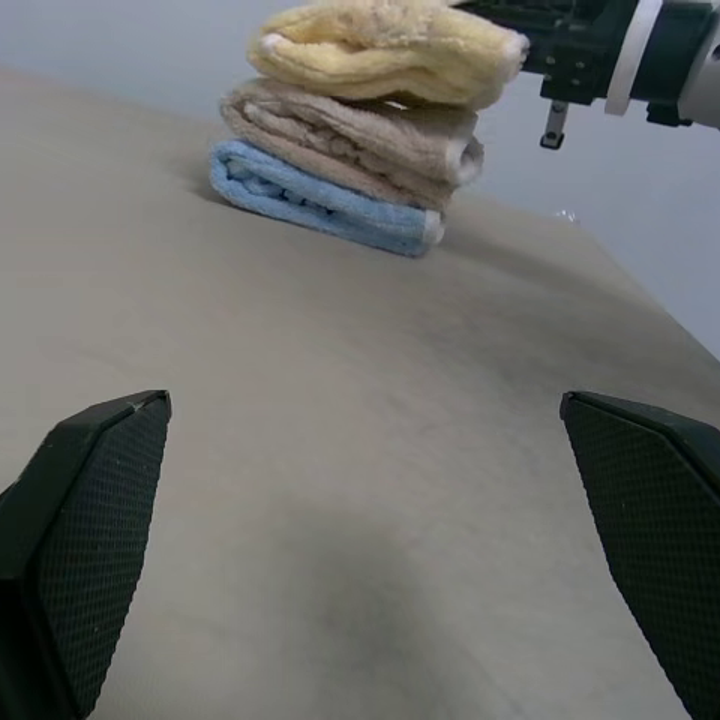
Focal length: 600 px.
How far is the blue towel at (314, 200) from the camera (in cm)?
36.8
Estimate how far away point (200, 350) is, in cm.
20.4
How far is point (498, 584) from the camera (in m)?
0.141
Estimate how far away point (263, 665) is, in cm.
11.0
